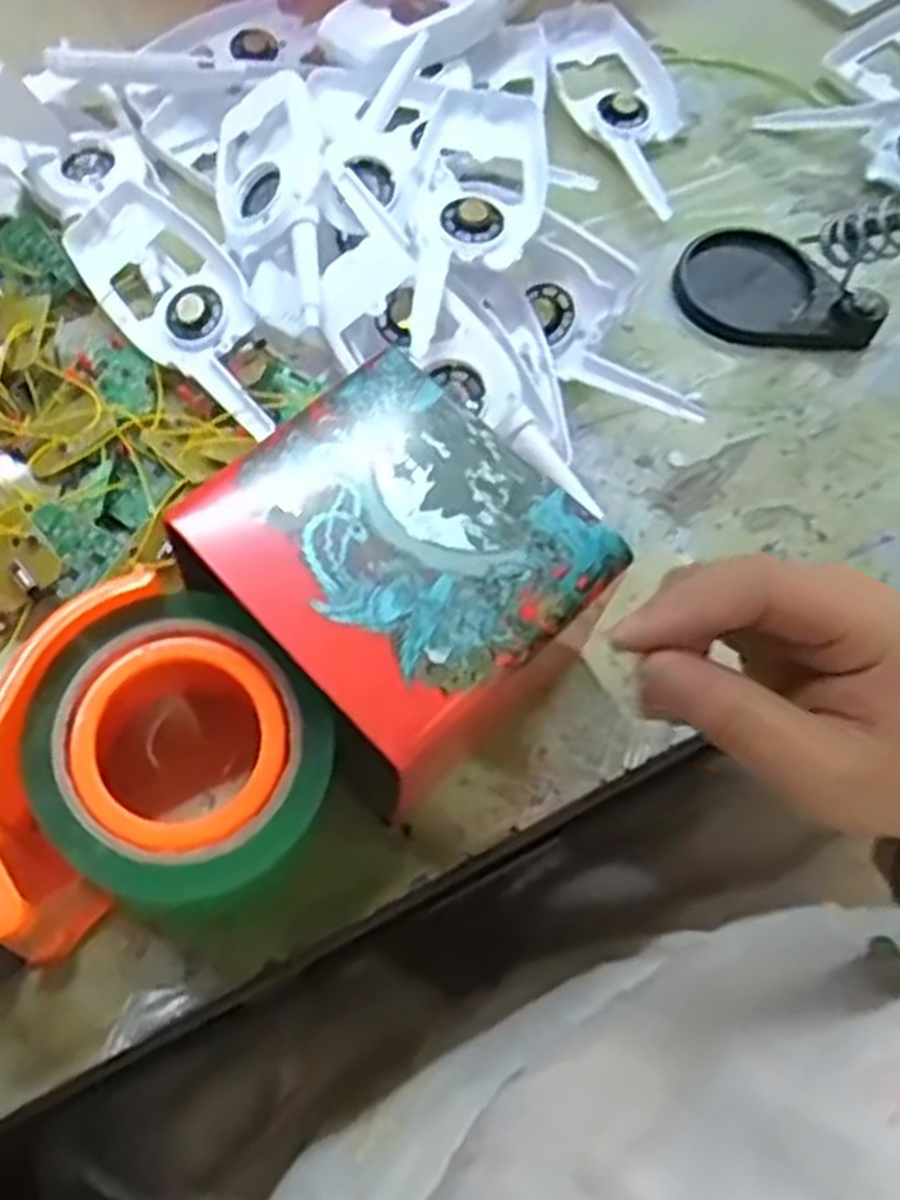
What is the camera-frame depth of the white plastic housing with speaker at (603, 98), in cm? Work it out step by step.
Opposite edges: (543, 13), (667, 220)
Actual size across the line of sight ≈ 13.4 cm
Size in pixels = √((667 − 543)² + (220 − 13)²) = 241 px
Focal length ≈ 990 px
Distance from the camera = focal length × actual size ÷ size in pixels = 990 × 13.4 ÷ 241 = 55.0 cm
